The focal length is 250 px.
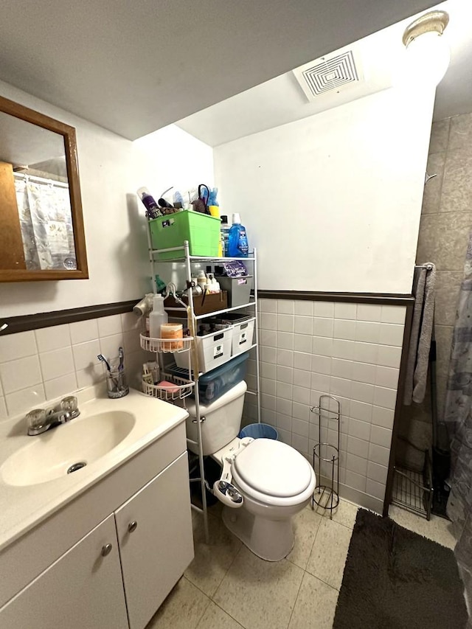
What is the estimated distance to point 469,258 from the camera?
1270 mm

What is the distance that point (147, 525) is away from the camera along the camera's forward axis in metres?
0.85

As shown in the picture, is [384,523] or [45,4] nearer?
[45,4]

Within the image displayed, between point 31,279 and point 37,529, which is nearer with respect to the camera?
point 37,529

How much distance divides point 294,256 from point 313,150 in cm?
56

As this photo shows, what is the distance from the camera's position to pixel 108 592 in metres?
0.73

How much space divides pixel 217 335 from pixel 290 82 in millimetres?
1169

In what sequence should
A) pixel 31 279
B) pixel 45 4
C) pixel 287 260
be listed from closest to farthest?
pixel 45 4 → pixel 31 279 → pixel 287 260

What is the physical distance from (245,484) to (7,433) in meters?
0.94

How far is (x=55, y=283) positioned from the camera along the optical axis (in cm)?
97

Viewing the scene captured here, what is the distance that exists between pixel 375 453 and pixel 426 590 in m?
0.51

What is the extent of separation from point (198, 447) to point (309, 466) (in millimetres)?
553

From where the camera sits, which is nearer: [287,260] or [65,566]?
[65,566]

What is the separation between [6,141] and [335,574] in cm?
209

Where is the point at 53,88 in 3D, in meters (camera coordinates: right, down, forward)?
(-0.61, -0.75, 0.83)

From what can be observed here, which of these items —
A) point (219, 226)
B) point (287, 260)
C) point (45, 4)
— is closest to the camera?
point (45, 4)

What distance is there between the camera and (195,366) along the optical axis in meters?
1.13

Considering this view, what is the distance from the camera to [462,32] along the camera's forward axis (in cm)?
86

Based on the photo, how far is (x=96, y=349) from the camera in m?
1.11

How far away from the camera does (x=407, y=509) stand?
4.61 feet

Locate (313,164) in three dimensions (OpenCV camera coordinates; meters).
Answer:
(0.42, -0.80, 1.33)

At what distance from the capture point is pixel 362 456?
4.56 ft

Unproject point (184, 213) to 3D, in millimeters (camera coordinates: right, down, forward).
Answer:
(-215, -425, 1052)
